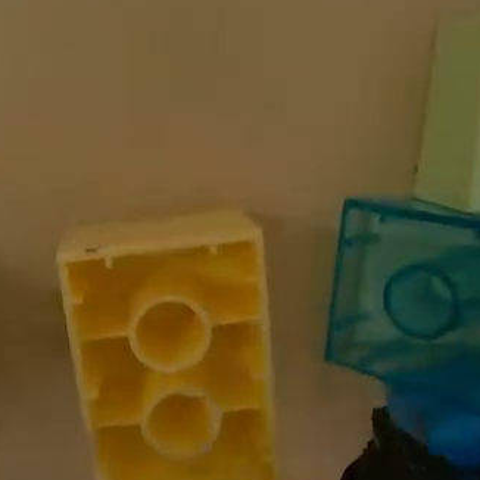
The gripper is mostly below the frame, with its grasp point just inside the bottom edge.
From the hand camera's perspective, the block @ <167, 315> is offset from the gripper centerline by 18 mm up.
